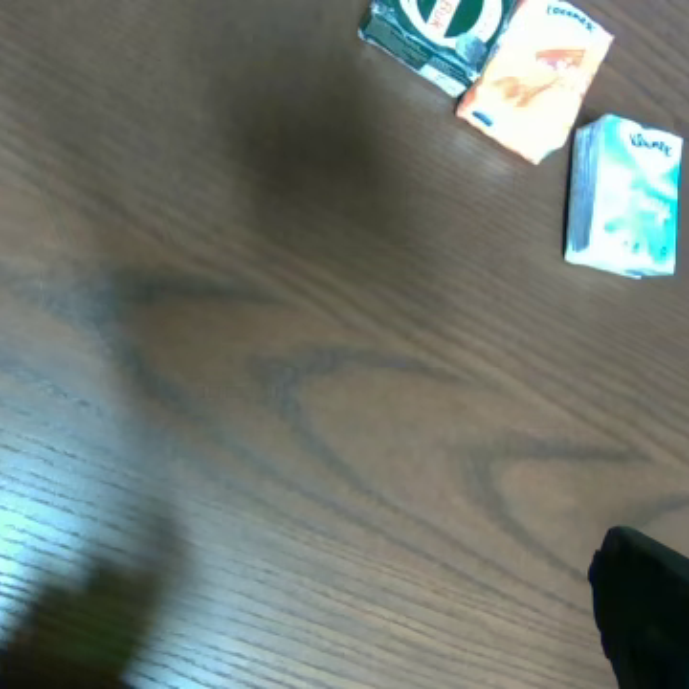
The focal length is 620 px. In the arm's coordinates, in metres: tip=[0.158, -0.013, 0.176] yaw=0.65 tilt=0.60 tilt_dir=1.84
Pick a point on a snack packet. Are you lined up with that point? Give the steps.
Snack packet: pixel (523, 98)
Spot straight below the gripper: (180, 460)
Offset right in the picture ≈ 0.158 m
Offset up in the picture ≈ 0.174 m
Picture right, in the arm's axes = (cos(yaw), sin(yaw)) = (cos(0.65), sin(0.65)) = (0.796, 0.605)
Picture up, in the arm's axes = (-sin(yaw), cos(yaw)) = (-0.605, 0.796)
Move = offset right × picture right + offset up × picture up = 0.158 × (0.796, 0.605) + 0.174 × (-0.605, 0.796) = (0.020, 0.234) m
Goal = tip + move = (0.158, -0.013) + (0.020, 0.234) = (0.178, 0.221) m
Distance to move = √(0.020² + 0.234²) = 0.235 m
Lined up (within 0.02 m)? 0.235 ≥ 0.02, so no
